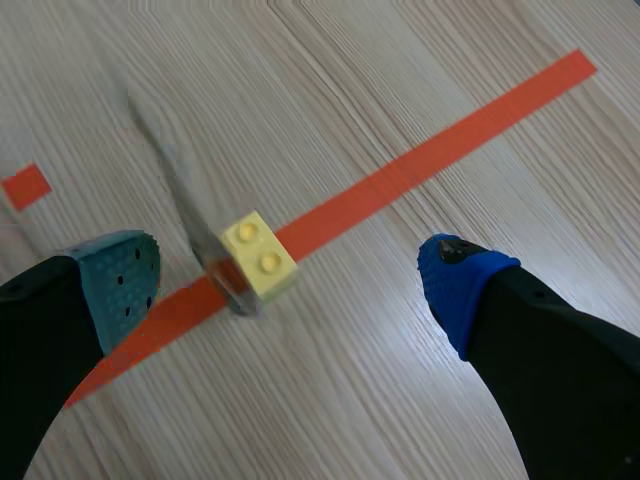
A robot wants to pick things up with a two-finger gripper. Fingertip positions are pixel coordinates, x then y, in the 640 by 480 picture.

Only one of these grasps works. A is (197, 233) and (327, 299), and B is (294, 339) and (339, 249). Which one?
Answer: A

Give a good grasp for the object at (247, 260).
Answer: [[226, 291], [297, 239]]

